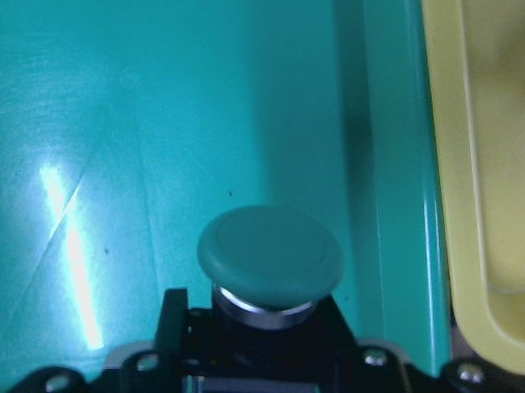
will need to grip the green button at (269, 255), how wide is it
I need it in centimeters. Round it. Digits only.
4
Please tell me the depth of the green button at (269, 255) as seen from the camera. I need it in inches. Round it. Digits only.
5
